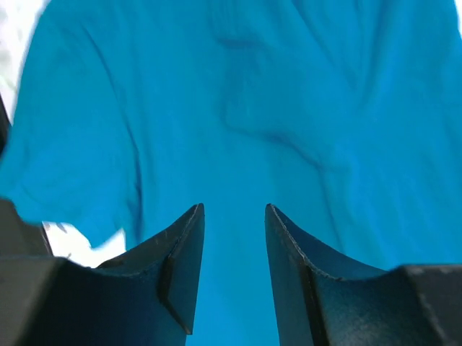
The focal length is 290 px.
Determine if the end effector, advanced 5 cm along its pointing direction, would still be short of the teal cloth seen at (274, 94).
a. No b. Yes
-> b
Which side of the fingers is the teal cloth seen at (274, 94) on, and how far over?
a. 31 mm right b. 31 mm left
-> a
